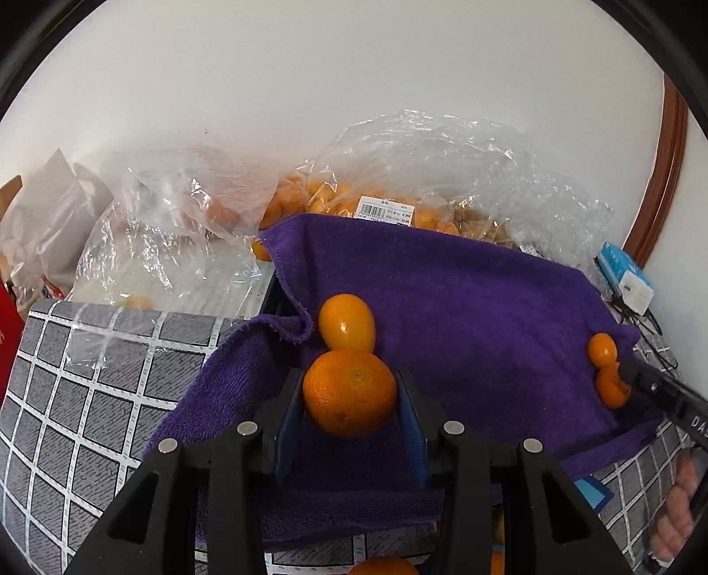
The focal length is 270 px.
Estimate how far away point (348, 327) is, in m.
0.15
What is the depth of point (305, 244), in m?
0.20
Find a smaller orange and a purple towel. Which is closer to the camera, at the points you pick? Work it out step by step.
Smaller orange: pixel (348, 323), depth: about 14.6 cm
Purple towel: pixel (465, 310), depth: about 20.5 cm
Compare the depths: 14.6 < 20.5
Closer: smaller orange
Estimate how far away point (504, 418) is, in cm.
13.8
